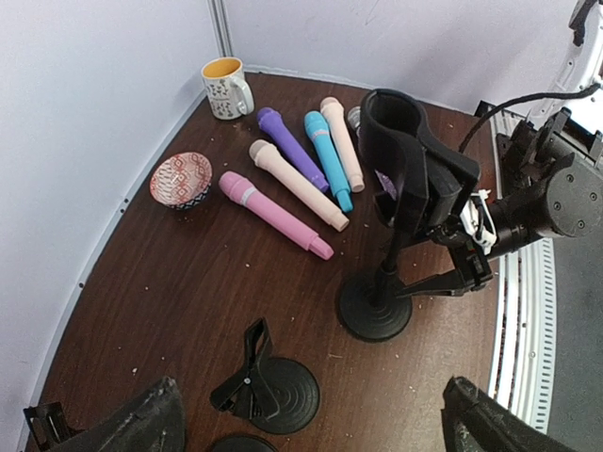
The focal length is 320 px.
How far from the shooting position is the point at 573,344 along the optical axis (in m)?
0.404

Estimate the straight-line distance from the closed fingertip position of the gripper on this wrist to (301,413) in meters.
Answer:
0.336

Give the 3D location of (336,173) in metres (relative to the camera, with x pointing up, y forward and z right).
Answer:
(0.108, 0.549, 0.047)

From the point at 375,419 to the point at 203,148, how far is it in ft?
1.940

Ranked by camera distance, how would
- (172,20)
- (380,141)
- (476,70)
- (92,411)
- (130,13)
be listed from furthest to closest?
(476,70) > (172,20) > (130,13) > (92,411) > (380,141)

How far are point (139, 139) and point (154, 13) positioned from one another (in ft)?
0.893

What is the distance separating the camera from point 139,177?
1.990 feet

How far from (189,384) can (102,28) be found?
0.603 metres

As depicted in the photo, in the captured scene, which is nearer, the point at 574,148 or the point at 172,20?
the point at 574,148

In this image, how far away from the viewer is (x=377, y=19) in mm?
608

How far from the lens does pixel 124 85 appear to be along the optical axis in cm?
49.3

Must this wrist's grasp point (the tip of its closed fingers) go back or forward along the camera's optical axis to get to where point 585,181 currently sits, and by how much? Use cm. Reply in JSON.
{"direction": "forward", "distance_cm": 9.4}

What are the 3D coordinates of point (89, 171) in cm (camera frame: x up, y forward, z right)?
(11.6, 47.5, -40.2)

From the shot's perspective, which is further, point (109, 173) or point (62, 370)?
point (109, 173)

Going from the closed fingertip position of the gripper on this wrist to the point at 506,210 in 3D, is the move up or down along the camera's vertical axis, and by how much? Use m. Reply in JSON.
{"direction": "up", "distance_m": 0.078}

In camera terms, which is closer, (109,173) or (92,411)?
(92,411)

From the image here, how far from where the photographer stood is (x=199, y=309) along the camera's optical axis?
0.463 m

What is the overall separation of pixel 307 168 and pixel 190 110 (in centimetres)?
36.9

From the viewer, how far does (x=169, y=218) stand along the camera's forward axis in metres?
0.545

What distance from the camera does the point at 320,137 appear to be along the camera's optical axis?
0.586 meters

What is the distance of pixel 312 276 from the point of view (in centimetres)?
48.7

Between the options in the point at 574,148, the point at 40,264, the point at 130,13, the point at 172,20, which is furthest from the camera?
the point at 172,20

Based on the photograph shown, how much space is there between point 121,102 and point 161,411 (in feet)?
2.005

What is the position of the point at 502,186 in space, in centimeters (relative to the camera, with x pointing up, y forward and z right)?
(10.0, 56.5, 39.4)

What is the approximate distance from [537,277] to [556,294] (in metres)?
0.052

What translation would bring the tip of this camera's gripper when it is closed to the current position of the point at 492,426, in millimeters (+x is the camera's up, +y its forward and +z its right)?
(5, -32, 45)

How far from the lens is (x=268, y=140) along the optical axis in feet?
2.070
